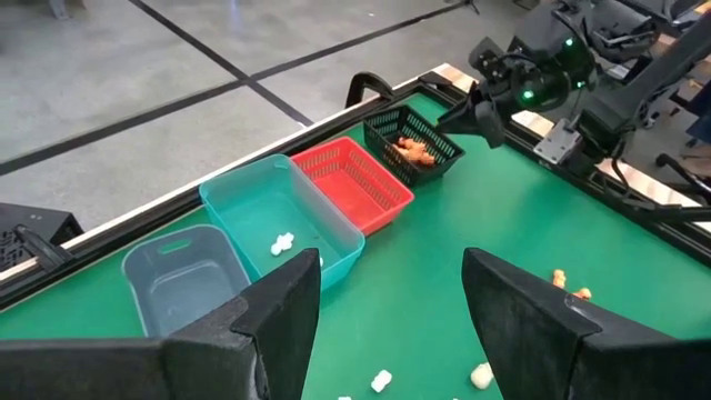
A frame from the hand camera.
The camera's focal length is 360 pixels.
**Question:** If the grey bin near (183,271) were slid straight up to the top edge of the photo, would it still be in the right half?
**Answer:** no

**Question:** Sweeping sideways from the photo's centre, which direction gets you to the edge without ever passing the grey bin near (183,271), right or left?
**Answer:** right

